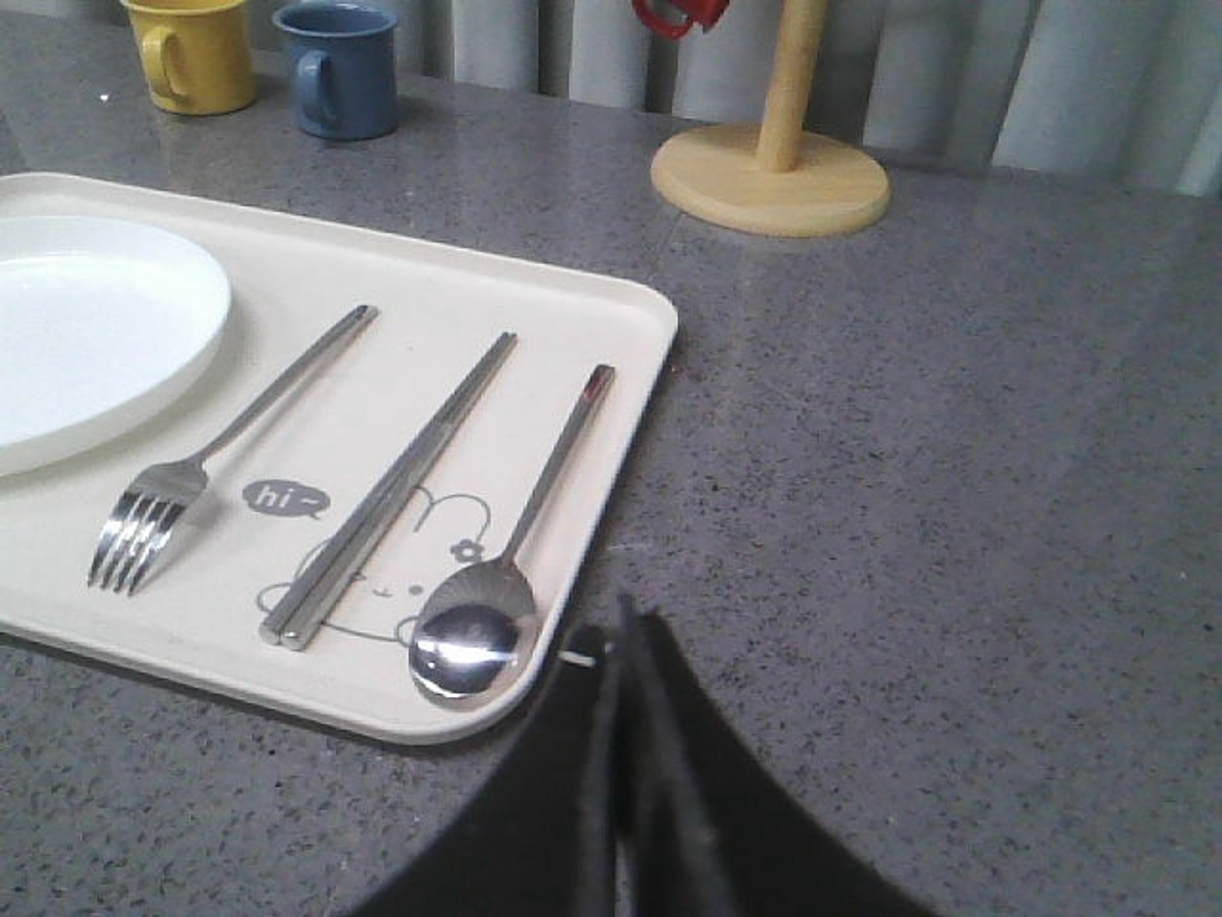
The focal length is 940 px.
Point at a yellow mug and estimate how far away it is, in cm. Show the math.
Location: (193, 42)
Edges: (140, 57), (251, 57)
Size in the image = 251 − 140 = 111 px
Actual size ≈ 7.0 cm
Distance = focal length × actual size ÷ size in the image = 940 × 7.0 ÷ 111 = 59.3 cm
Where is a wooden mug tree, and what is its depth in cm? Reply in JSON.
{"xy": [770, 180], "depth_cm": 57.3}
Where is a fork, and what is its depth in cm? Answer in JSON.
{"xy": [138, 530], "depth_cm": 31.0}
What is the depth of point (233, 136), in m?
0.60
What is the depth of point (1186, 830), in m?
0.26
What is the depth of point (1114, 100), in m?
0.62
